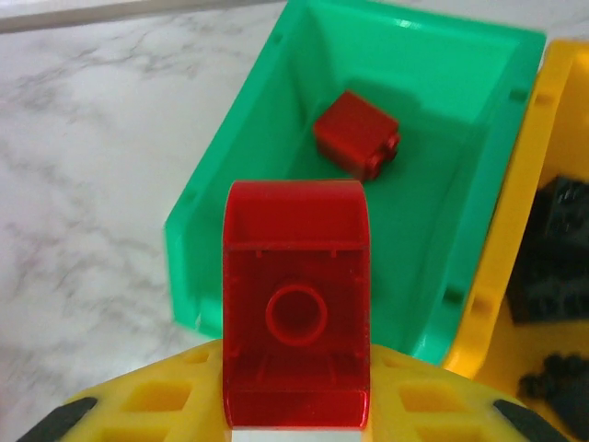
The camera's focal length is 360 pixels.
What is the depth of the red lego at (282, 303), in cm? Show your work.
True size ≈ 3.2 cm
Opposite edges: (224, 303), (369, 303)
Size in the image = 369 - 224 = 145 px
Distance = focal length · true size / size in the image = 360 · 3.2 / 145 = 7.9 cm
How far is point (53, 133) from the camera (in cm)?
28.0
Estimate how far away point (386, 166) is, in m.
0.23
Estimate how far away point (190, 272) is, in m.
0.17
